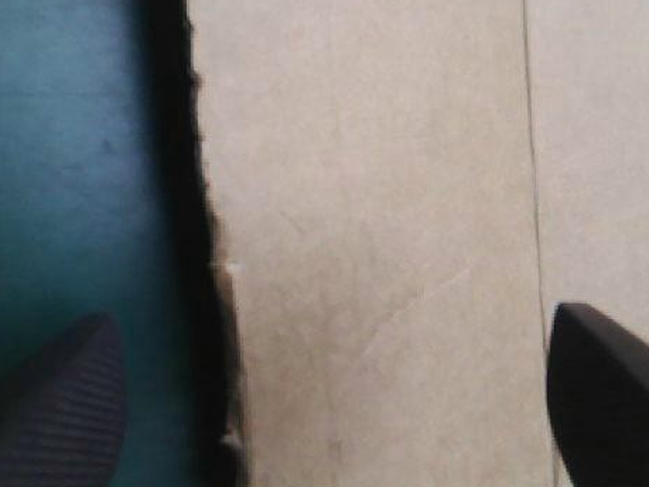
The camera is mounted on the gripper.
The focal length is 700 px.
Q1. Calculate the distance from the teal-green cover near (13, 126) to the surface at (260, 14). Give it in centimetres. Tell me briefly. It may not be in the frame, in which case answer "unknown".
A1. About 5.6 centimetres apart.

Q2. I want to know how far the surface at (48, 195) is from the camera. Give it in centimetres. Tell me briefly.
A2. The surface at (48, 195) sits about 13.7 centimetres away.

Q3. What's the straight distance from the surface at (262, 215) over to the surface at (646, 253) in centimetres? Tell me briefly.
A3. Somewhere around 13.9 centimetres.

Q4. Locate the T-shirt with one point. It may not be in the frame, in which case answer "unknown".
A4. unknown

